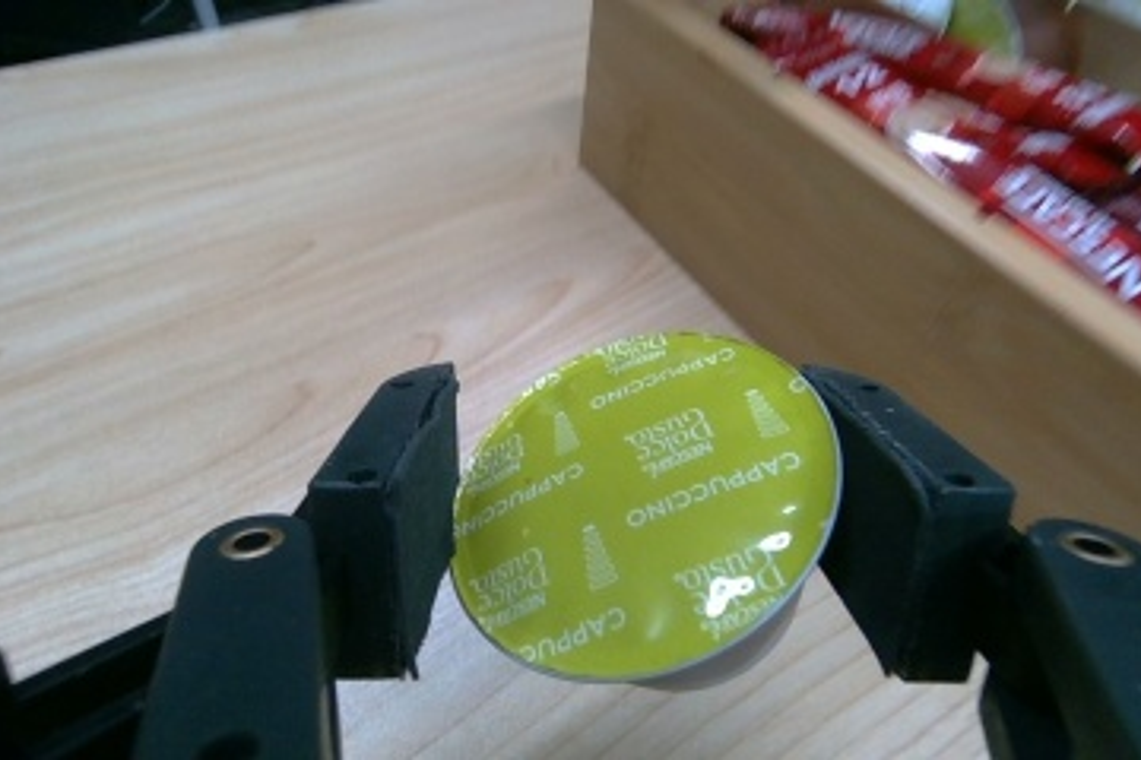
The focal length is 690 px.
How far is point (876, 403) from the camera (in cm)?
8.2
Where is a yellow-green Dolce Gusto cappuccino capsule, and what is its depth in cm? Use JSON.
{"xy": [648, 498], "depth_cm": 7.3}
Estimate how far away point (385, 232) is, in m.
0.250
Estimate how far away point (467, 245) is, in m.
0.249
